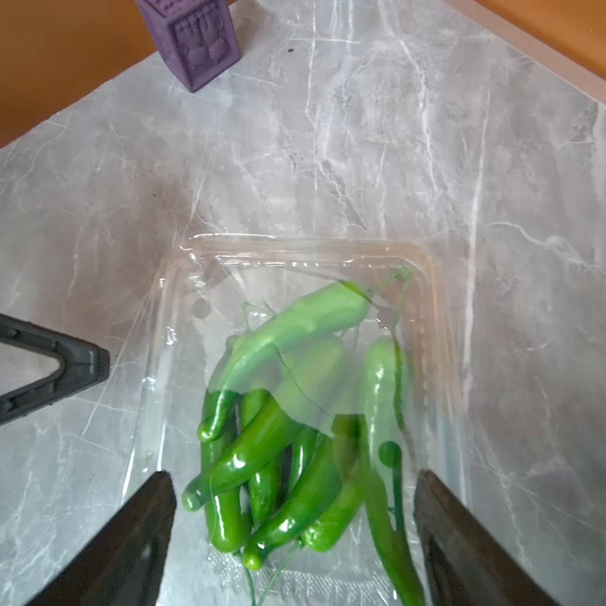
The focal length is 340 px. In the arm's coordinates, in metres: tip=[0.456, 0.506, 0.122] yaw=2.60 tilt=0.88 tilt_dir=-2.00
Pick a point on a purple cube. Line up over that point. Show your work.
Purple cube: pixel (192, 39)
Where the gripper would land: (312, 478)
Error right in the picture ≈ -0.094 m
Error up in the picture ≈ 0.298 m
Picture right, in the arm's axes = (cos(yaw), sin(yaw)) = (cos(2.60), sin(2.60)) = (-0.857, 0.516)
Picture up, in the arm's axes = (-sin(yaw), cos(yaw)) = (-0.516, -0.857)
Move = error right × picture right + error up × picture up = -0.094 × (-0.857, 0.516) + 0.298 × (-0.516, -0.857) = (-0.073, -0.304) m
Goal = tip + move = (0.456, 0.506) + (-0.073, -0.304) = (0.383, 0.202) m
Distance to move = √((-0.073)² + (-0.304)²) = 0.313 m
Lined up already (within 0.02 m)? 0.313 ≥ 0.02, so no
